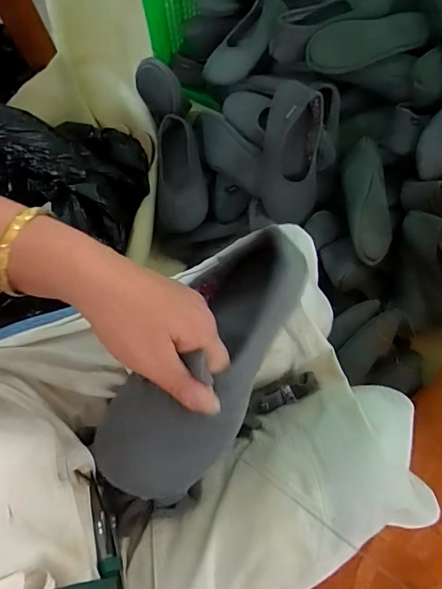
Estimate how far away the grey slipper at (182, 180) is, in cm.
83.1
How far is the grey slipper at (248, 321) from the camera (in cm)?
32.7
